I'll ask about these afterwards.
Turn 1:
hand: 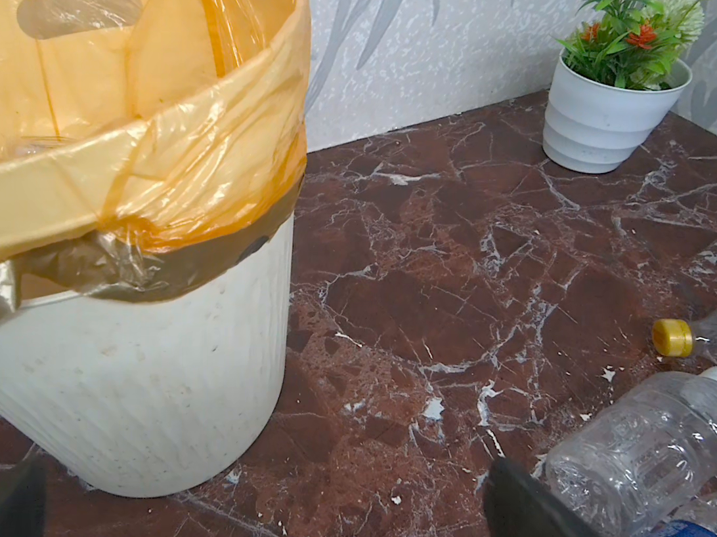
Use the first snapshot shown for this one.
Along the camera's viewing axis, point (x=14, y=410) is 20.1 centimeters out.
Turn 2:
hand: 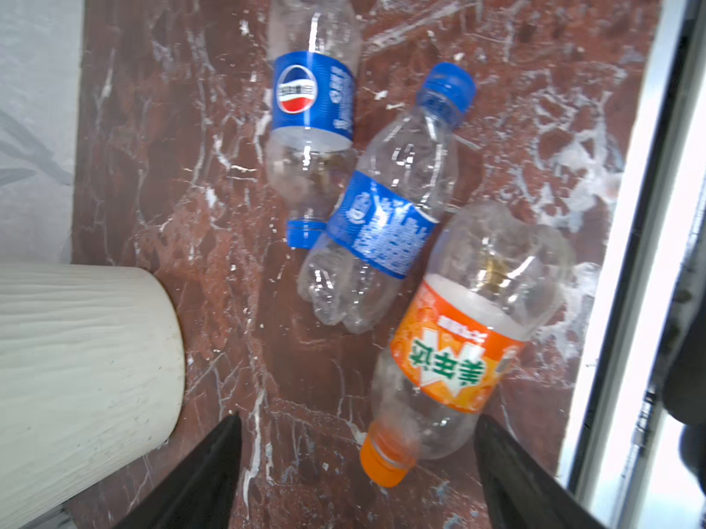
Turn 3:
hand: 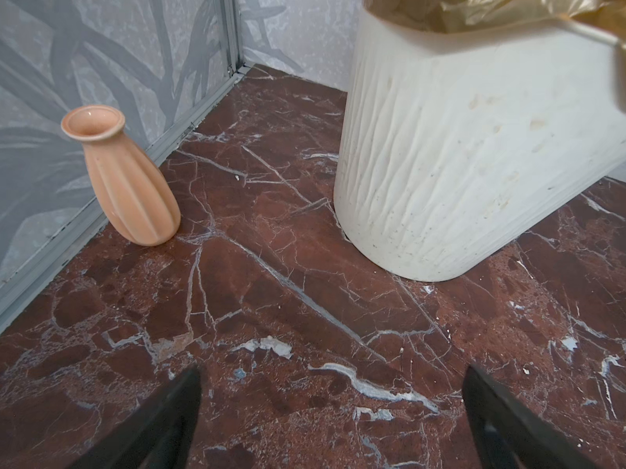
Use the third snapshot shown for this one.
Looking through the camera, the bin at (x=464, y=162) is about 17.1 centimeters away.
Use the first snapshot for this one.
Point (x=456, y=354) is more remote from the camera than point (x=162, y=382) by 22.6 centimeters.
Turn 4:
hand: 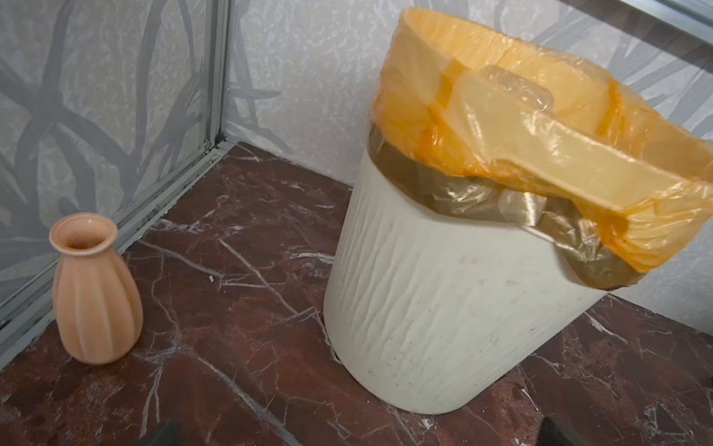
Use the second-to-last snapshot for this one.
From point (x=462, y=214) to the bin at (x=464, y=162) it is 4.8 centimeters.
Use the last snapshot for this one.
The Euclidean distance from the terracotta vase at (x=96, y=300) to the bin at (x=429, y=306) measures 24.8 centimeters.
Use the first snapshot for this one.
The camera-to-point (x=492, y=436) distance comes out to 39.5 centimeters.
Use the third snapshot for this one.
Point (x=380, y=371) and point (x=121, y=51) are 48.0 centimeters apart.
